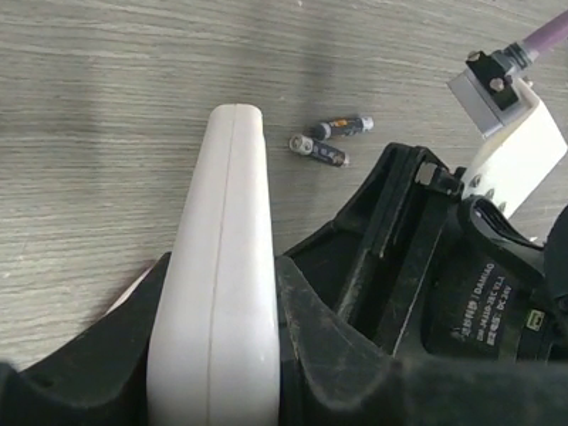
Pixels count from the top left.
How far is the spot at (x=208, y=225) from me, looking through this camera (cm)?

10.2 cm.

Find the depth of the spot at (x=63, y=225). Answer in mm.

256 mm.

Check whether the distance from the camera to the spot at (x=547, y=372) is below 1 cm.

No.

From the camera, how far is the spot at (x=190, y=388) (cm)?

7.0 cm.

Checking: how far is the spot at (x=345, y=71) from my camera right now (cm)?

36.6 cm.

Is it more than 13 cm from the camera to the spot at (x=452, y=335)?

Yes.

